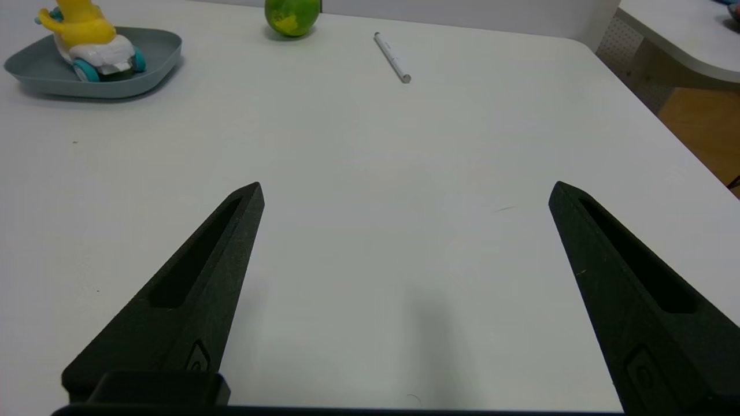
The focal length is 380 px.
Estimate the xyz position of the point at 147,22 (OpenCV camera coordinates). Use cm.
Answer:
(-29.5, -24.6, 48.5)

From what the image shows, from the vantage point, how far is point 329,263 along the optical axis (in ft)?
0.749

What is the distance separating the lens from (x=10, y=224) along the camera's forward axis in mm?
231

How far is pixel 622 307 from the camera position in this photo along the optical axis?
79 mm

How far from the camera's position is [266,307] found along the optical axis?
0.204 m

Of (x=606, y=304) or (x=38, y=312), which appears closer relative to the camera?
(x=606, y=304)

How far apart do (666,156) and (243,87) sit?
1.359ft

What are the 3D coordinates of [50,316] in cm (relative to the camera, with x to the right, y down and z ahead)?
(-16.5, 5.5, 19.0)

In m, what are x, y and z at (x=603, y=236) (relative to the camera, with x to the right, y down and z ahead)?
(0.056, 0.006, 0.090)

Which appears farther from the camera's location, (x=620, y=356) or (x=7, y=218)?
(x=7, y=218)

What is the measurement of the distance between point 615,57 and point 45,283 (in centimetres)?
111.8

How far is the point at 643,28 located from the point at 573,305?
72.6cm

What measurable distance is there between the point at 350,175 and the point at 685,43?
683mm

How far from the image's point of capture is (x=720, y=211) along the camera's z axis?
0.961 ft

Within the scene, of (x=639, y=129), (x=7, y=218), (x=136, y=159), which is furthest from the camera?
(x=639, y=129)

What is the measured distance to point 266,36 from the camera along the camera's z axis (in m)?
0.483

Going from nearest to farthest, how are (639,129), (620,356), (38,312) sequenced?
(620,356) < (38,312) < (639,129)

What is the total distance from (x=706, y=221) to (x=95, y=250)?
424 millimetres

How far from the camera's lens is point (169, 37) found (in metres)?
0.411

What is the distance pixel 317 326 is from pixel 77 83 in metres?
0.309

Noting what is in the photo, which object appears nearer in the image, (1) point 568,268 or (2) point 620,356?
(2) point 620,356

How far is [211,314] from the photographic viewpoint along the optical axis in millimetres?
81

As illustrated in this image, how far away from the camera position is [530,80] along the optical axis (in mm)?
448
